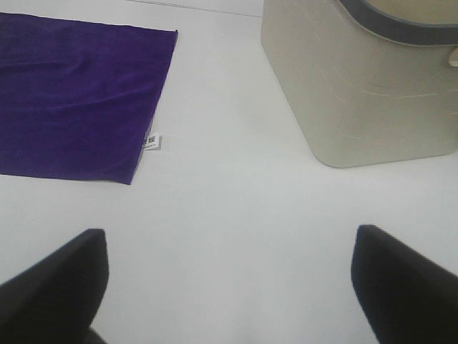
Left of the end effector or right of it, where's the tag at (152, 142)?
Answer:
Left.
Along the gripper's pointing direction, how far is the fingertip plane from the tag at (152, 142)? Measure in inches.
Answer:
12.3 inches.
